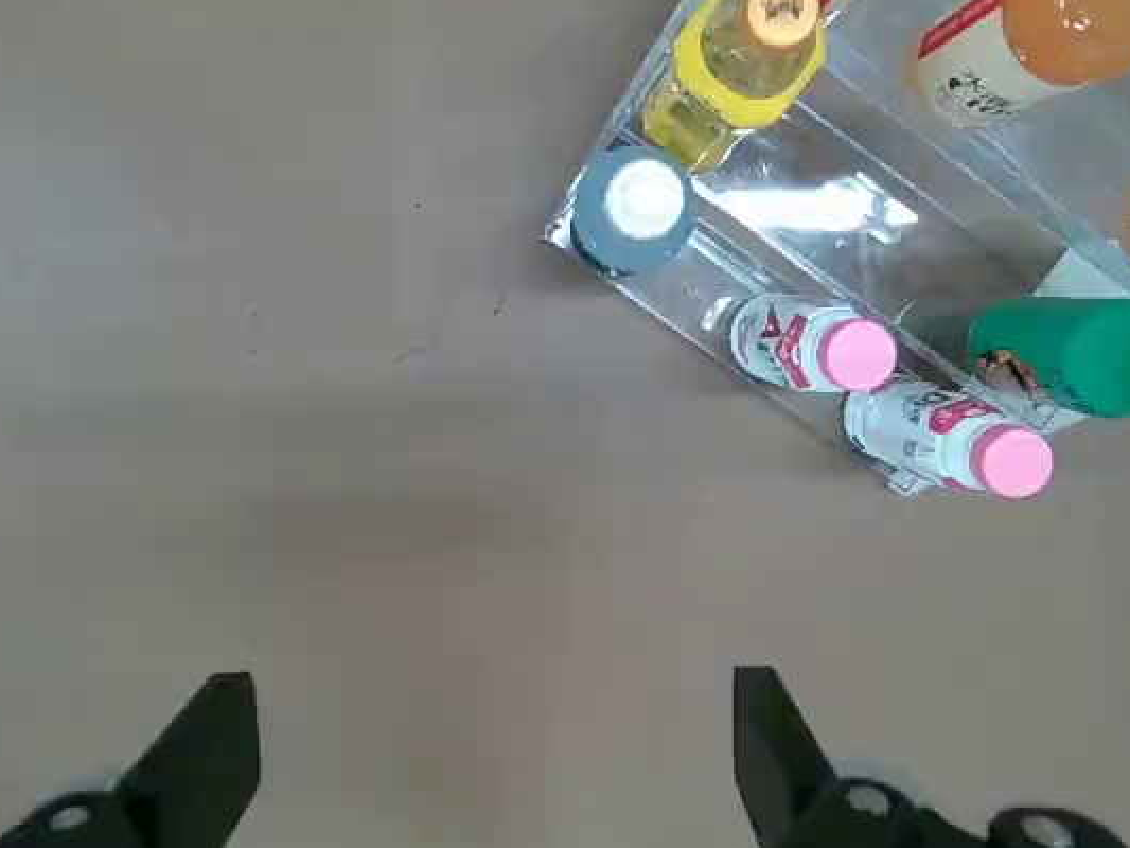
The spot occupied by the green bottle seen at (1107, 357) is where the cap seen at (1008, 458) needs to end up; what move in the camera's left/right, up/down and forward/back directions gets it there?
a) 3.2cm to the left; 5.5cm down; 3.5cm back b) 3.2cm to the right; 5.5cm down; 3.5cm back c) 3.2cm to the left; 5.5cm up; 3.5cm back d) 3.2cm to the right; 5.5cm up; 3.5cm back
d
Would the cap seen at (1008, 458) be too wide to fit between fingers spread 6cm apart?
a) Yes b) No
b
